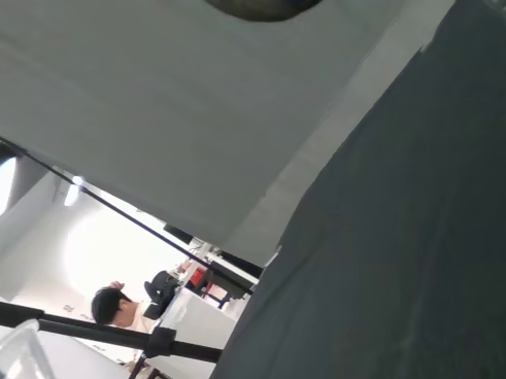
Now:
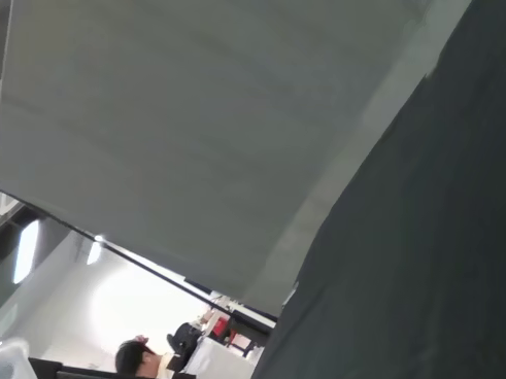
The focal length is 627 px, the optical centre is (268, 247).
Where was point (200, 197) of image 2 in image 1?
[185, 148]
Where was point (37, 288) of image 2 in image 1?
[13, 227]
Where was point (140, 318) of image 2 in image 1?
[115, 262]
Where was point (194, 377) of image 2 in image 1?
[174, 332]
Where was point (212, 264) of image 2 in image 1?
[194, 216]
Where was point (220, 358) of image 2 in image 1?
[196, 310]
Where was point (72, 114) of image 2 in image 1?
[58, 54]
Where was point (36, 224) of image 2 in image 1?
[13, 161]
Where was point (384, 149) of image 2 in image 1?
[376, 120]
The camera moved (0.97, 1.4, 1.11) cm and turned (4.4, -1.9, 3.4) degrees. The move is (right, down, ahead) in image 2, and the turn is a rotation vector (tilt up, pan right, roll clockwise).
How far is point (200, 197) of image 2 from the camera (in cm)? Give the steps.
Match in image 1: (185, 148)
Lens distortion: small
Without the rotation = (185, 148) rotated by (-4.4, 1.9, -3.4) degrees = (202, 202)
Shift in y = 202 - 197 = 5 px, too small to triangulate
Depth ≈ 202.9 cm
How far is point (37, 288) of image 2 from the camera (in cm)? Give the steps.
Match in image 1: (13, 227)
Lens distortion: small
Without the rotation = (13, 227) rotated by (-4.4, 1.9, -3.4) degrees = (37, 289)
Shift in y = 289 - 288 = 1 px, too small to triangulate
Depth ≈ 668.3 cm
